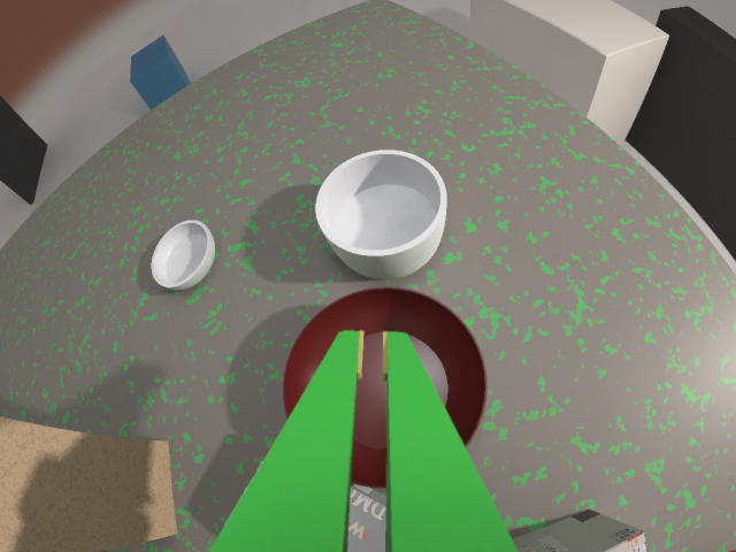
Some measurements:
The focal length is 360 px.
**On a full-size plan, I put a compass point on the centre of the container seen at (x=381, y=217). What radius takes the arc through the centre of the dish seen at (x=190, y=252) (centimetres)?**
16.8 centimeters

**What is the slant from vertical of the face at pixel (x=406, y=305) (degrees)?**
34 deg

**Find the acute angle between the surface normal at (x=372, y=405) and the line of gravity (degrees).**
0 deg

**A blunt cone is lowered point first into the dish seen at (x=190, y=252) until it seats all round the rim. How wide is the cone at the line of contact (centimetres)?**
5.6 centimeters

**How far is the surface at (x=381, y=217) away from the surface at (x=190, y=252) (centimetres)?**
16.4 centimeters

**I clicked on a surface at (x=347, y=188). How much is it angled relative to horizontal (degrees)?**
86 deg

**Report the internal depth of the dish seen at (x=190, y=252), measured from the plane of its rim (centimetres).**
1.3 centimeters

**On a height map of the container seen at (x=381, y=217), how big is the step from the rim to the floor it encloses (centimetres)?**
3.2 centimeters

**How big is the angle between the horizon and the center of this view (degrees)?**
64 deg

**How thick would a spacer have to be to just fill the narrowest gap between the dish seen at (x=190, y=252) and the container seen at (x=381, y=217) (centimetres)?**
9.5 centimeters

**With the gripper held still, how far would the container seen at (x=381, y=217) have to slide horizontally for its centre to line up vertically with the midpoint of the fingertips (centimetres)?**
10.5 centimeters

